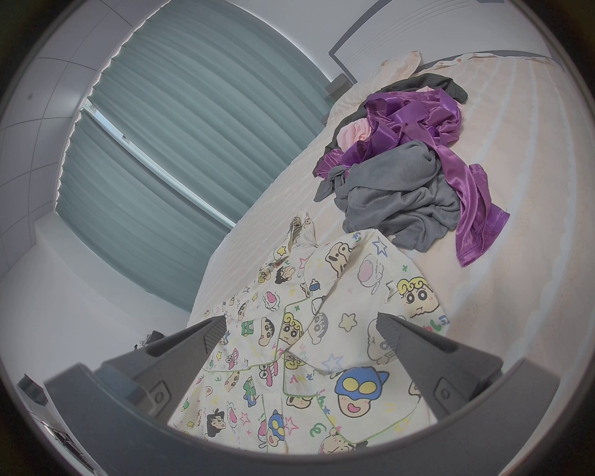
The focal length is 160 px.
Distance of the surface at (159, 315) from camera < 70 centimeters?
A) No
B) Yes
A
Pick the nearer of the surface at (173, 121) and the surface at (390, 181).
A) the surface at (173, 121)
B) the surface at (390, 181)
B
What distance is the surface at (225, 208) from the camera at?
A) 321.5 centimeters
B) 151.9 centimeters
B
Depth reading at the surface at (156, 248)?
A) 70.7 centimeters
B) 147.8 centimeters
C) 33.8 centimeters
B
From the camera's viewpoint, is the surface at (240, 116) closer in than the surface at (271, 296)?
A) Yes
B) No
B
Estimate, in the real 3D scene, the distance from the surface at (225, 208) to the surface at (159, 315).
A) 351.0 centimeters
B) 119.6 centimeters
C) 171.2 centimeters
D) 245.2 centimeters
C
